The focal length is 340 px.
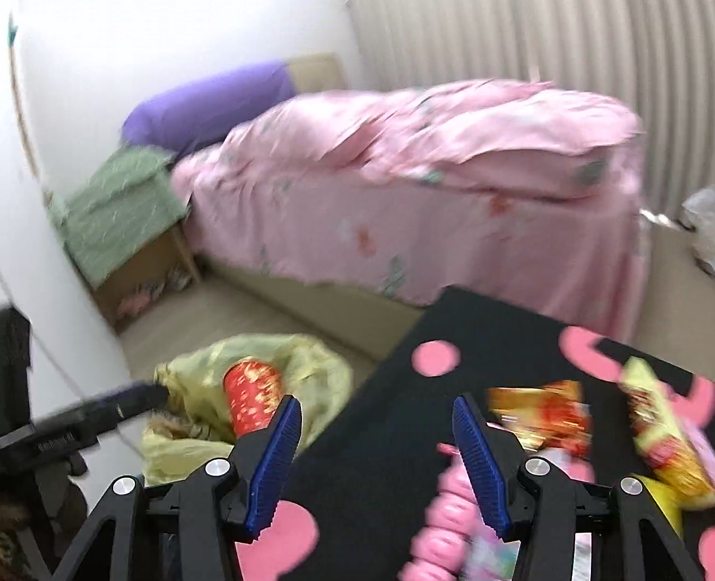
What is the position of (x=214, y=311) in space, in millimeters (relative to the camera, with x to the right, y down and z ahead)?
(-670, 90, 1472)

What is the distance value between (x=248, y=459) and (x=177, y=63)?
233.2cm

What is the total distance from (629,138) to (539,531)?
83.9cm

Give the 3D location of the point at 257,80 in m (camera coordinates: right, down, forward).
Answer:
(-0.650, -1.351, 1.789)

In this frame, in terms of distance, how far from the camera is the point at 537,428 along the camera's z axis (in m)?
0.210

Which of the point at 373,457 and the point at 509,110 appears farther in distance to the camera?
the point at 509,110

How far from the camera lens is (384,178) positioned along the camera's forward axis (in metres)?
0.578

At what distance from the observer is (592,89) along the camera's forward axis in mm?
1367

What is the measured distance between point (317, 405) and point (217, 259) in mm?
1385

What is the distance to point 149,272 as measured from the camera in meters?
1.740

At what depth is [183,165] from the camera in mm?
1397

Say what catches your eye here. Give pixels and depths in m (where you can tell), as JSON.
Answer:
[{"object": "pink wrapper string", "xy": [442, 534]}, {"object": "green-covered nightstand", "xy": [121, 214], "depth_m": 1.284}, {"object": "clear plastic bag", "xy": [714, 230]}]

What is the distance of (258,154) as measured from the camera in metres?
0.842

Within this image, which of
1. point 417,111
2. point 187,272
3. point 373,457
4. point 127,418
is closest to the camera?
point 127,418

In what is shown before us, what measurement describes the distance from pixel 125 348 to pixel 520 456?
1.825 metres

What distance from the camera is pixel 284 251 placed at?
0.995m

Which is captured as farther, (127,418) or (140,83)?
(140,83)

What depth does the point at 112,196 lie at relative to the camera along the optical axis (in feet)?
4.023
